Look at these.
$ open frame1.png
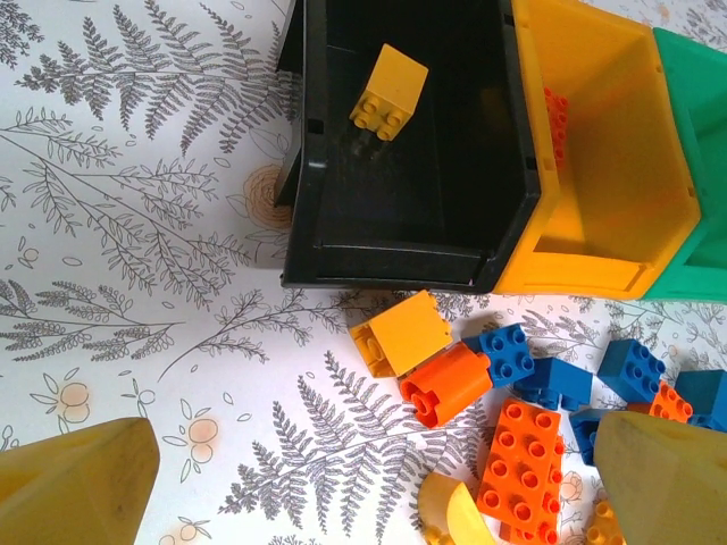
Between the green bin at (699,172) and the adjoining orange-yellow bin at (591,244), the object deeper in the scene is the adjoining orange-yellow bin.
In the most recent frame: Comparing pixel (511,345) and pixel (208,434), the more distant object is pixel (511,345).
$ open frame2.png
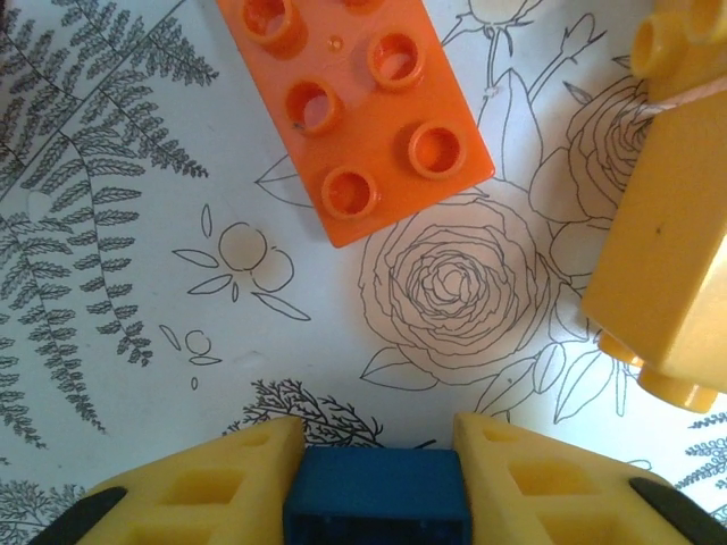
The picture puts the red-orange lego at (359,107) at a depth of 7.5 cm.
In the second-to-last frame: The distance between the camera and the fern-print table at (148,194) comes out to 22.8 cm.
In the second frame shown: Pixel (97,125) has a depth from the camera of 9.3 cm.
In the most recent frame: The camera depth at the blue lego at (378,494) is 7.6 cm.
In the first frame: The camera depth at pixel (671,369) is 33.4 cm.
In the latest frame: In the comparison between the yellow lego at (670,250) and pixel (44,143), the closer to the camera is the yellow lego at (670,250).
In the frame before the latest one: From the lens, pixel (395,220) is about 27.4 cm away.
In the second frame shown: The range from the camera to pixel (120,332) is 10.1 cm.
